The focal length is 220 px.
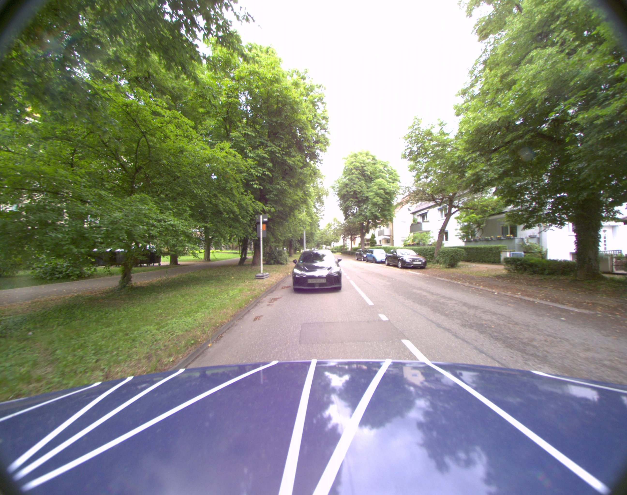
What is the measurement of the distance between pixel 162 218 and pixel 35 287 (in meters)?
7.53

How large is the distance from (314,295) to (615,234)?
75.6 ft

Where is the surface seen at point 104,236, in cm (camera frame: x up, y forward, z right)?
(23, 380, -362)

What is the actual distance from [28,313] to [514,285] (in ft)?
51.3

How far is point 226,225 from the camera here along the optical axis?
892 cm

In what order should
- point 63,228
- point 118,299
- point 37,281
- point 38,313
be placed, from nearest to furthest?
point 63,228 < point 38,313 < point 118,299 < point 37,281

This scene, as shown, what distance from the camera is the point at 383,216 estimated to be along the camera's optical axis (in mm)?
35760

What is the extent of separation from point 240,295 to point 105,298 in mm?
4050

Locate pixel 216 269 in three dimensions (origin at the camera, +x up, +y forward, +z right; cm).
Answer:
(-140, 1602, -717)

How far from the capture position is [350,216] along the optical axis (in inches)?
1623

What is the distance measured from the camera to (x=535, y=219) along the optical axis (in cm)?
1050

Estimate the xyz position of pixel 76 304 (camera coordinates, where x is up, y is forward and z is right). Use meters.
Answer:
(-1.47, 5.92, -6.41)

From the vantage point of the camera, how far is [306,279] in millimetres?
7571

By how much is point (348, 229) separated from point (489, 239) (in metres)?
26.1

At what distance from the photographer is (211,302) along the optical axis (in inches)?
253

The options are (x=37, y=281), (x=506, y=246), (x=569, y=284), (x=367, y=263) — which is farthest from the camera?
(x=367, y=263)

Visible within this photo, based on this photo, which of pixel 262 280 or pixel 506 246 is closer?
pixel 262 280

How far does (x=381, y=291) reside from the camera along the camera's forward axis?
27.0ft

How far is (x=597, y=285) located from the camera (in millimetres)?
7277

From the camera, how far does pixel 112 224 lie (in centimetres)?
420

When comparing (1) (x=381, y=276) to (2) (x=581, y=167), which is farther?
(1) (x=381, y=276)

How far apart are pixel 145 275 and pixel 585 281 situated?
19.3 m

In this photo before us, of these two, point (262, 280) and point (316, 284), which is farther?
point (262, 280)
